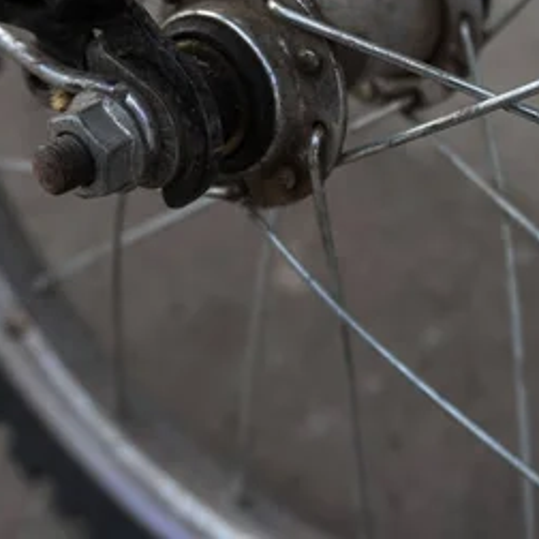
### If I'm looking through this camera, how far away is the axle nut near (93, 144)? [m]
0.286 metres

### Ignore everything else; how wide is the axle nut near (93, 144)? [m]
0.016 metres

